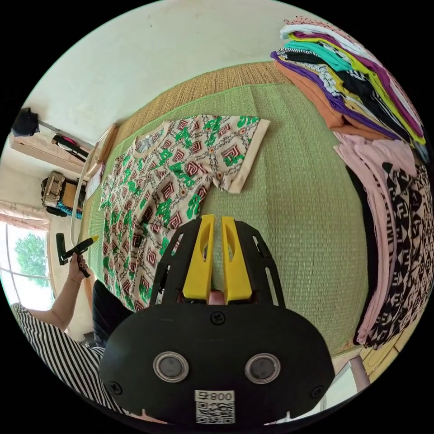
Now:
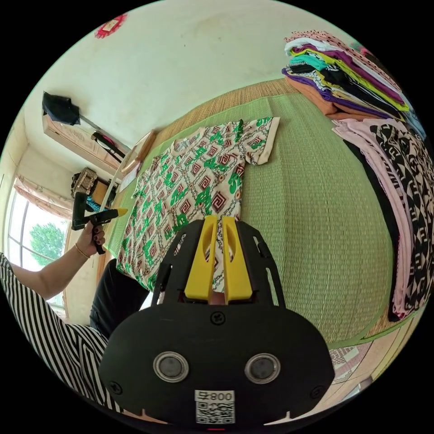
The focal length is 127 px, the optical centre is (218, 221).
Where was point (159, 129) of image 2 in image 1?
[121, 121]
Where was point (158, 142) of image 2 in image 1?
[119, 138]
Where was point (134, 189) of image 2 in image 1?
[100, 198]
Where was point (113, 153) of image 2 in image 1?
[76, 154]
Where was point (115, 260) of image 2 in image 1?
[98, 281]
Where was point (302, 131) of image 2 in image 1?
[293, 138]
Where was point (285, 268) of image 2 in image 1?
hidden
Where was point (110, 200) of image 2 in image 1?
[81, 201]
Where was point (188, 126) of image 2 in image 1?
[151, 119]
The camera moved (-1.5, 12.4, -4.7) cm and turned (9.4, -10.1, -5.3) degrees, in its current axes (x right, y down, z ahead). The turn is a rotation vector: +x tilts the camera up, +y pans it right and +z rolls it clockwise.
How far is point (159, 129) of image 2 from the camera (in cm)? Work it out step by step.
In image 1: (121, 121)
Lens distortion: too large to triangulate
Estimated depth ≈ 90.4 cm
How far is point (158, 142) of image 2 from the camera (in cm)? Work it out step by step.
In image 1: (119, 138)
Lens distortion: too large to triangulate
Estimated depth ≈ 83.8 cm
